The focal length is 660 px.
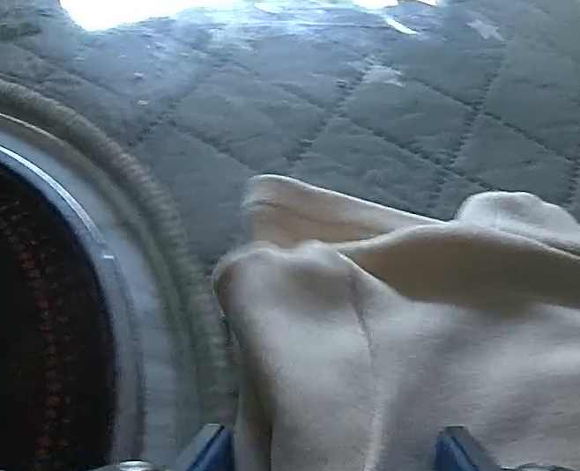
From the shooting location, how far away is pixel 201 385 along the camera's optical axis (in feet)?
0.61

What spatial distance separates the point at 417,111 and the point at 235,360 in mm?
160

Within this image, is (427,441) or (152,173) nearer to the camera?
(427,441)

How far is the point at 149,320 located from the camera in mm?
200

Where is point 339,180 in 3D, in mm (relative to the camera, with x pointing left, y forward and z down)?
(-19, 255, -22)

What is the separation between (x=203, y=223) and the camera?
0.23 m

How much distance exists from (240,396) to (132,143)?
0.12 metres

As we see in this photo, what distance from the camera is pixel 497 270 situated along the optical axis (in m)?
0.19

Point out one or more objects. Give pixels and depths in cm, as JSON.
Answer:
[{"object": "grey quilted table cover", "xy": [332, 85], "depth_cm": 29.7}, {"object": "cream fleece garment", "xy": [544, 367], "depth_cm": 17.2}]

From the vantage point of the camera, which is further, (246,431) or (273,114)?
(273,114)

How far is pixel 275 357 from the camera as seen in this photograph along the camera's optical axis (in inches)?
6.46

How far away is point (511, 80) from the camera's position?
0.33m

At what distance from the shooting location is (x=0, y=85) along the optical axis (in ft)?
0.86

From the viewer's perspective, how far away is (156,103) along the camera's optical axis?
26.8cm

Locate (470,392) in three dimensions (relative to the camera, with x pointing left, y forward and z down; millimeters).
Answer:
(-47, 164, 41)

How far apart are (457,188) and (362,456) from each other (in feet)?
0.48

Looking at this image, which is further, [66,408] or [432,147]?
[432,147]

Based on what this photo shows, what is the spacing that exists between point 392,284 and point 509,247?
3.9 cm
